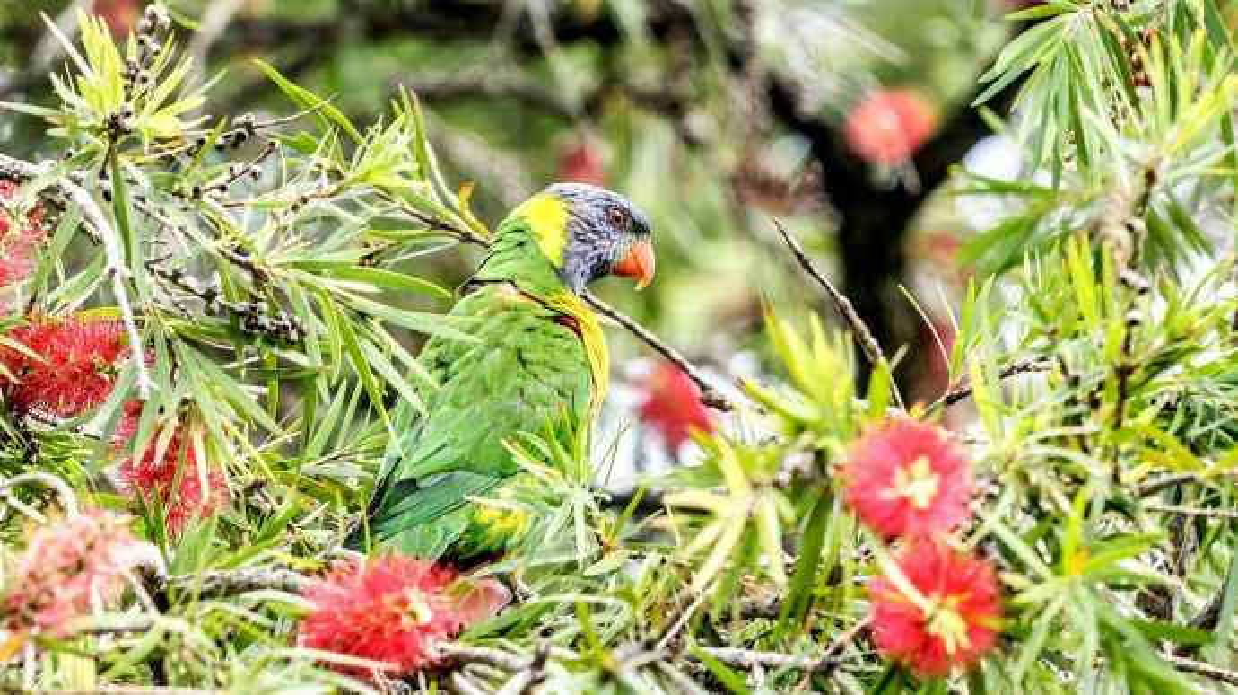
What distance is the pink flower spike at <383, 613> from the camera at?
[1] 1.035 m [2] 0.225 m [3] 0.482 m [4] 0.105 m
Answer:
[1]
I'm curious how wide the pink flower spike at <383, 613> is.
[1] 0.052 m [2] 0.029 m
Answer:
[1]
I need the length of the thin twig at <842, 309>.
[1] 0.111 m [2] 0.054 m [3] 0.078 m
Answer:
[1]
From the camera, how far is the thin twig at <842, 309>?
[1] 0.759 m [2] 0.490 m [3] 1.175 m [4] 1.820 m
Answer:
[3]
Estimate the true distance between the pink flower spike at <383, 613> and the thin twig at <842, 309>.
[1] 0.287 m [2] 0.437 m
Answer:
[1]
